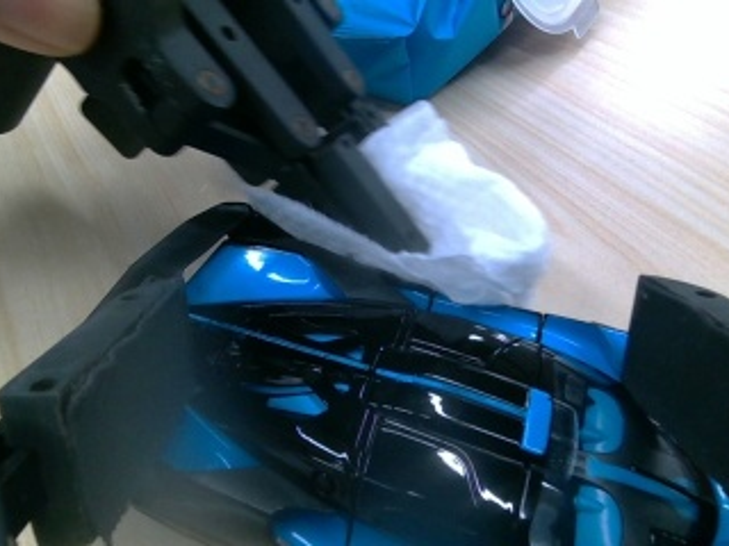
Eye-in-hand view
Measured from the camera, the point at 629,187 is 16.7 cm away.
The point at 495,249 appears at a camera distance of 10.9 cm.
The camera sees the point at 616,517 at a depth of 8.2 cm.
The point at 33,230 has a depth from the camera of 16.7 cm.
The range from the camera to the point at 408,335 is 9.5 cm.
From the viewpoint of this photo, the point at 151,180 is 18.1 cm away.
